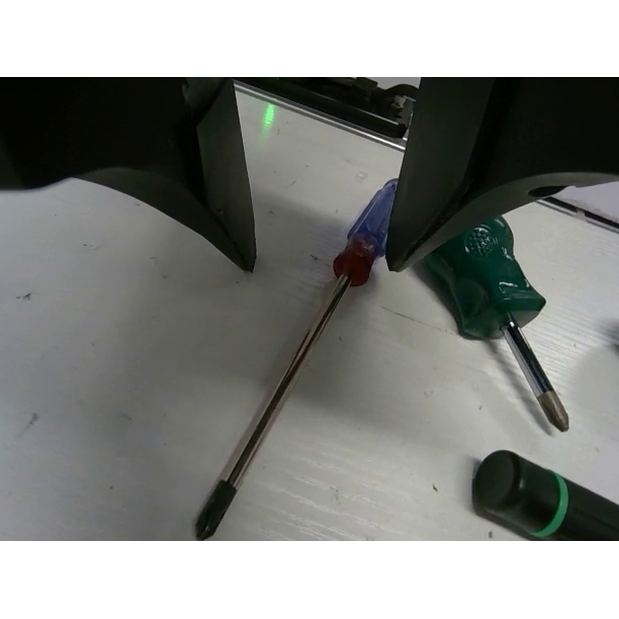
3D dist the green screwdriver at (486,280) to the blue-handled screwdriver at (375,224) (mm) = 48
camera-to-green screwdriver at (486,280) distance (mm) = 142
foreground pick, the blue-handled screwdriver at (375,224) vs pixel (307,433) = pixel (307,433)
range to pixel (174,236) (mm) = 148
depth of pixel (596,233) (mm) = 251
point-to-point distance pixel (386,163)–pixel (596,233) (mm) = 142
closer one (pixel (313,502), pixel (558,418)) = pixel (313,502)
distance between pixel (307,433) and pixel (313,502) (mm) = 18
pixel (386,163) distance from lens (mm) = 243
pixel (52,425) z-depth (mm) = 92
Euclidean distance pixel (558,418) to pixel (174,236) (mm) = 145
